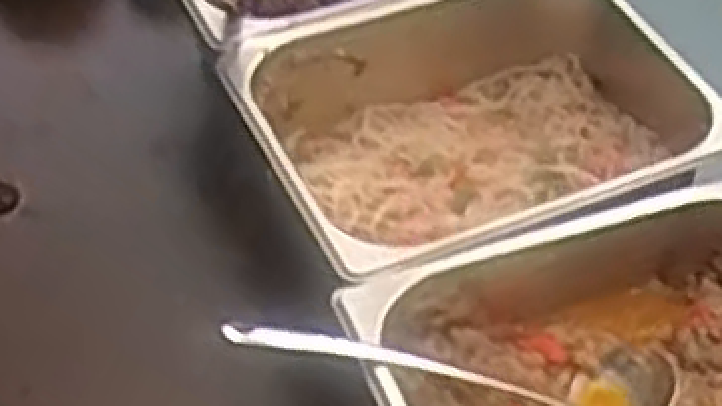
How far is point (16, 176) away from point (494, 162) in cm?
41.9

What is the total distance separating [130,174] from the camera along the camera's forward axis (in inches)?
49.58

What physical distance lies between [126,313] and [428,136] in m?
0.342

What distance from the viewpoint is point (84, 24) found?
1.462 m

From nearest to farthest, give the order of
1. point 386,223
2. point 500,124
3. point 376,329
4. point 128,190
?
point 376,329
point 386,223
point 500,124
point 128,190

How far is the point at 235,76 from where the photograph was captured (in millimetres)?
1044

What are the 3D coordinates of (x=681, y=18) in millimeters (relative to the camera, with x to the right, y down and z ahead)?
(577, -333, 2395)

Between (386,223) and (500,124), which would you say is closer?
(386,223)

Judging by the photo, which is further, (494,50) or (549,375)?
(494,50)

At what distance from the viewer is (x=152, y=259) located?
49.66 inches

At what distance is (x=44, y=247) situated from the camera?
120.9cm

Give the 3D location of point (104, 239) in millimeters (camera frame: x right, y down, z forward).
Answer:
(-228, 34, 1239)

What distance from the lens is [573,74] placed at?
113.0 centimetres

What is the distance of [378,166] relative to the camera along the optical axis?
1053 millimetres

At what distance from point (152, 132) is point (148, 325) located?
179 mm

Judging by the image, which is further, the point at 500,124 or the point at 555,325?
the point at 500,124

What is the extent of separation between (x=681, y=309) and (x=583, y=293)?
0.224ft

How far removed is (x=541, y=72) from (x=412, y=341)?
0.366 m

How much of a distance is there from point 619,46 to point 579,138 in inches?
3.43

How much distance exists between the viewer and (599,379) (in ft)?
2.862

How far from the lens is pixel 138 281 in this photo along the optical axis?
4.114 ft

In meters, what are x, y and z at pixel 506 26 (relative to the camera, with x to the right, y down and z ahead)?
(0.122, -0.148, 1.127)

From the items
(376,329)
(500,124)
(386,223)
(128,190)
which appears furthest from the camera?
(128,190)
